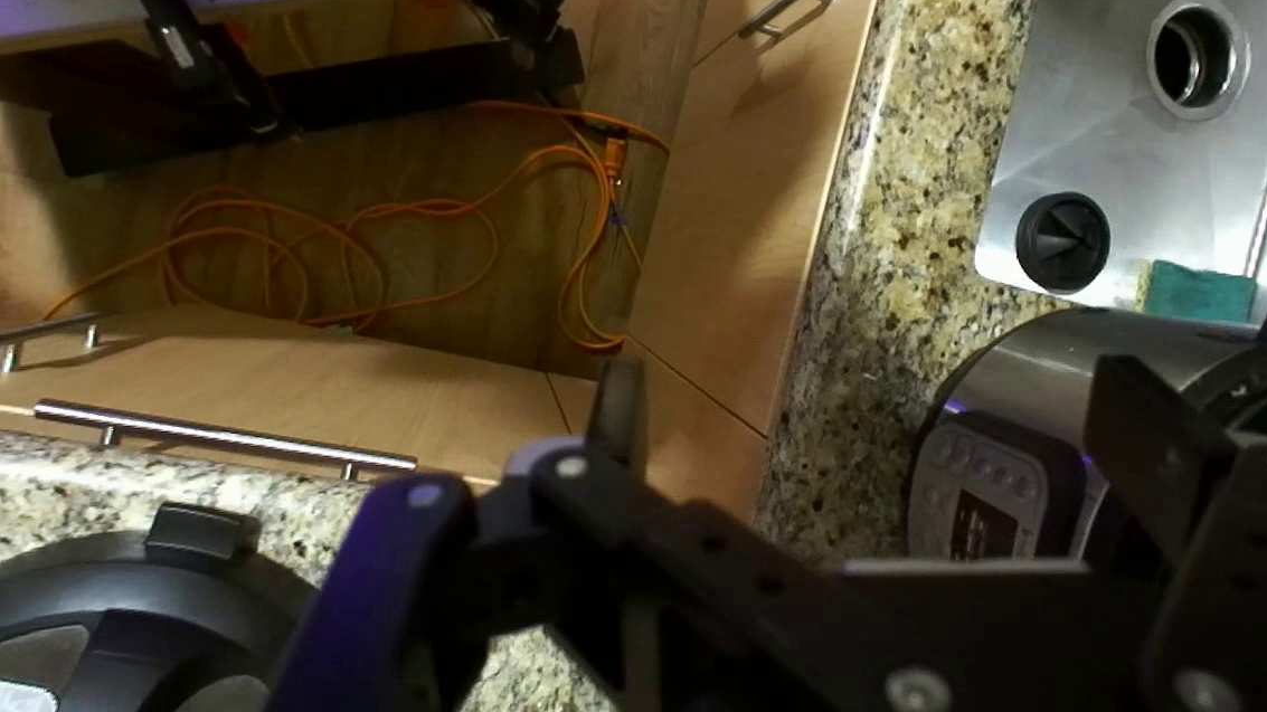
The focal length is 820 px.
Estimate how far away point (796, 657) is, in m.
0.073
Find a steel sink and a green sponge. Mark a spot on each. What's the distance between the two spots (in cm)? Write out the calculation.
Steel sink: at (1074, 132), depth: about 73.8 cm
Green sponge: at (1200, 292), depth: about 76.4 cm
Difference across the image: about 19.3 cm
Depth difference = 76.4 - 73.8 = 2.6 cm
Distance = sqrt(difference across the image^2 + depth difference^2) = sqrt(19.3^2 + 2.6^2) = 19.5 cm
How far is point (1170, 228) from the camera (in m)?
0.774
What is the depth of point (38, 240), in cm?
102.0
